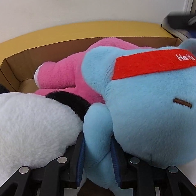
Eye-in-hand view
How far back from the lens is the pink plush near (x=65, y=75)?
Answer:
That's 18.6 cm.
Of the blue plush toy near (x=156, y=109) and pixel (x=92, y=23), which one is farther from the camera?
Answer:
That's pixel (x=92, y=23).
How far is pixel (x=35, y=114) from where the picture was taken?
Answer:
It's about 8.4 cm away.
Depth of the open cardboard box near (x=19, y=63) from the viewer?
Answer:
Depth: 24.5 cm.
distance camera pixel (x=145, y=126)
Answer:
That's 7.7 cm.
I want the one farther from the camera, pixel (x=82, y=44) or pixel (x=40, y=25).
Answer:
Pixel (x=40, y=25) is more distant.
